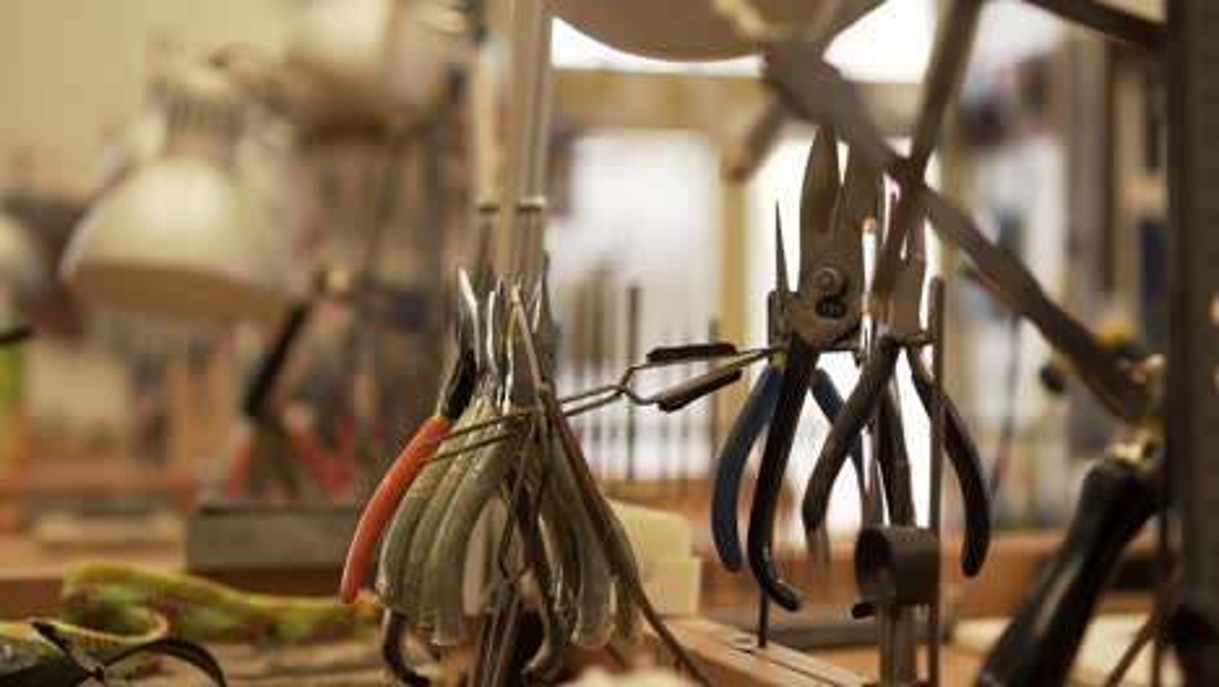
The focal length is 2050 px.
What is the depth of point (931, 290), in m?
0.68
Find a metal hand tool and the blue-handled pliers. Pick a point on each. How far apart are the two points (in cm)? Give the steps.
Metal hand tool: at (811, 326), depth ~ 74.9 cm
Blue-handled pliers: at (761, 420), depth ~ 79.2 cm
Difference across the image ~ 3.9 cm
Depth difference = 79.2 - 74.9 = 4.3 cm
Straight-line distance = sqrt(difference across the image**2 + depth difference**2) = sqrt(3.9**2 + 4.3**2) = 5.8 cm
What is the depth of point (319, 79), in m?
1.69
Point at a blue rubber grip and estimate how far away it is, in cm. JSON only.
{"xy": [738, 464], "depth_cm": 80.0}
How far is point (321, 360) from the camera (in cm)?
179.6
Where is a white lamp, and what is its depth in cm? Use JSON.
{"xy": [181, 225], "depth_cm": 139.2}
